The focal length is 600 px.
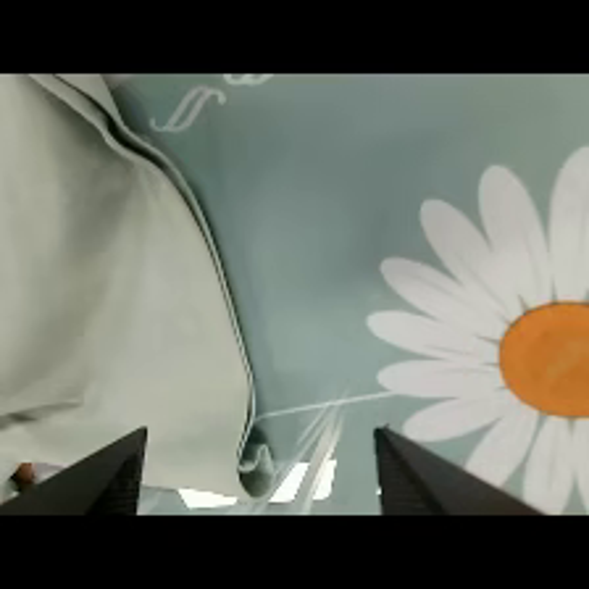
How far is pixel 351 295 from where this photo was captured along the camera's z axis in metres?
0.22

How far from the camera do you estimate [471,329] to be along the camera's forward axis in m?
0.20

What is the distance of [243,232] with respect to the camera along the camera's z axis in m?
0.23

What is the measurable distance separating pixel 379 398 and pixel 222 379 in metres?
0.07

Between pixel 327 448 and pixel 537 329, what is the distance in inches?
3.99

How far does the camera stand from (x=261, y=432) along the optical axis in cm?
27.2

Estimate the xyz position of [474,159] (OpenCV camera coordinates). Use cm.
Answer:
(6.4, -4.9, 17.7)

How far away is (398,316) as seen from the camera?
0.21 metres

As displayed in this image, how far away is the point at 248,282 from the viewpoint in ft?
0.77

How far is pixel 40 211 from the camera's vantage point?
263 millimetres

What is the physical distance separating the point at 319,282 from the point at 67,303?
0.425 feet

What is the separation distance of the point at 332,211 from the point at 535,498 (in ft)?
0.42

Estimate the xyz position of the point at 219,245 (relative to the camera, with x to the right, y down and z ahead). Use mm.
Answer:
(-14, -32, 235)

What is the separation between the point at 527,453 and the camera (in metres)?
0.21

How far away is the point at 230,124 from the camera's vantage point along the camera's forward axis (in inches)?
8.23

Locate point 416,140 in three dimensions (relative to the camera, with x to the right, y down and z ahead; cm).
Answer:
(4.9, -5.6, 18.2)

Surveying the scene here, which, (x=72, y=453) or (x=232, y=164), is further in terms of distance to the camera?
(x=72, y=453)

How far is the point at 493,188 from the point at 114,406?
0.21 meters

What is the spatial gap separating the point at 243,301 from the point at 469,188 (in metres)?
0.10

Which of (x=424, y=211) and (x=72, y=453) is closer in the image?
(x=424, y=211)
